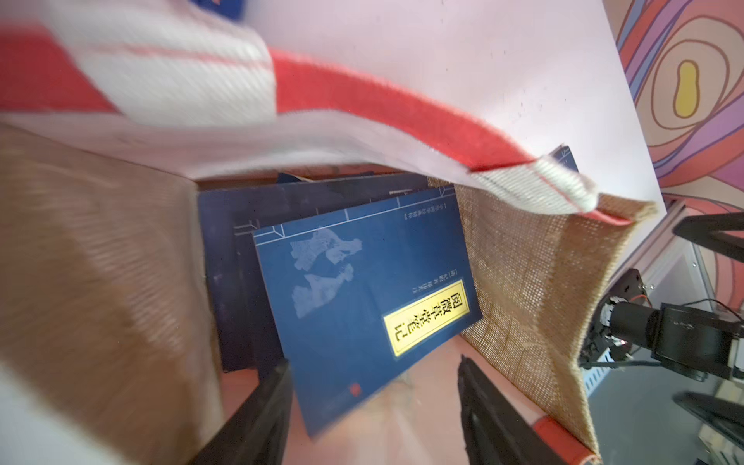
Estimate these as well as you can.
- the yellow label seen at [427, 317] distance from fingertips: 0.141m
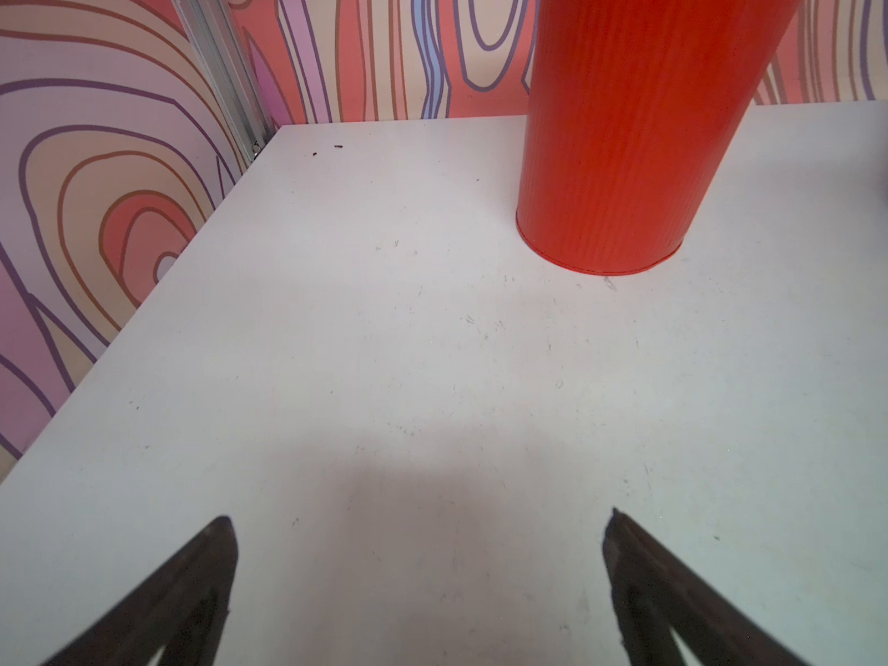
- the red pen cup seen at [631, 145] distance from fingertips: 0.178m
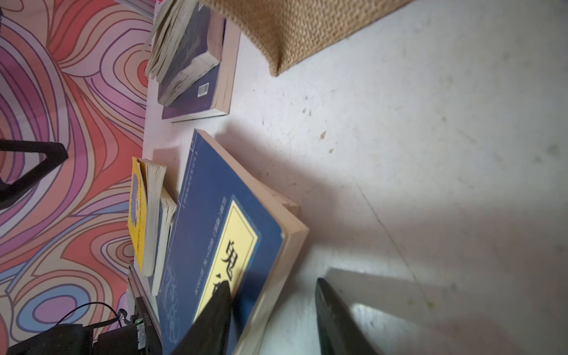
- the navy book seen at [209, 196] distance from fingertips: 0.074m
